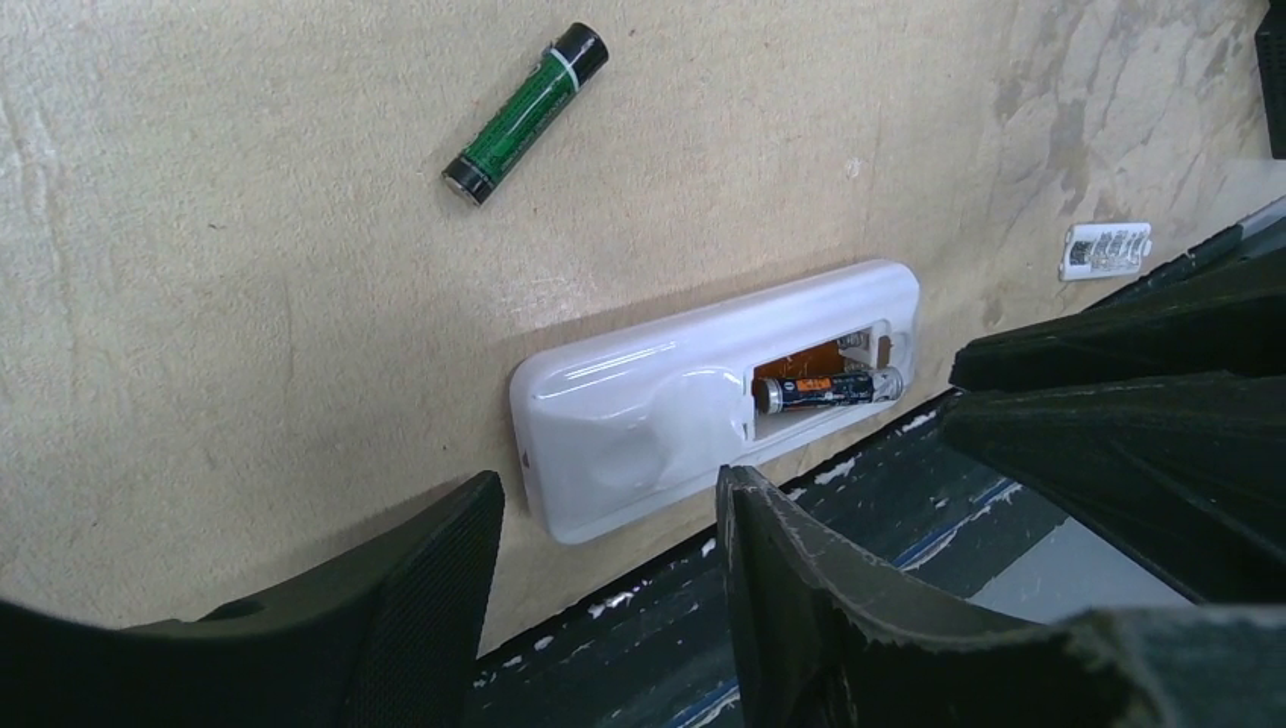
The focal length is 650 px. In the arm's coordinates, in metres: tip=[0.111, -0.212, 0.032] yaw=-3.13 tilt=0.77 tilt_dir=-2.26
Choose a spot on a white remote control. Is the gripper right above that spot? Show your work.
White remote control: pixel (652, 410)
Where the gripper would land: (607, 469)
Error right in the image ≈ 0.012 m
Error up in the image ≈ 0.013 m
Image right, in the arm's axes = (cos(yaw), sin(yaw)) = (cos(-3.13), sin(-3.13)) = (-1.000, -0.012)
Image up, in the arm's axes = (-sin(yaw), cos(yaw)) = (0.012, -1.000)
Move = error right × image right + error up × image up = 0.012 × (-1.000, -0.012) + 0.013 × (0.012, -1.000) = (-0.012, -0.013) m
Goal = tip + move = (0.111, -0.212) + (-0.012, -0.013) = (0.099, -0.225) m
Distance to move = √((-0.012)² + (-0.013)²) = 0.018 m
Lined up (within 0.02 m)? 0.018 < 0.02, so yes
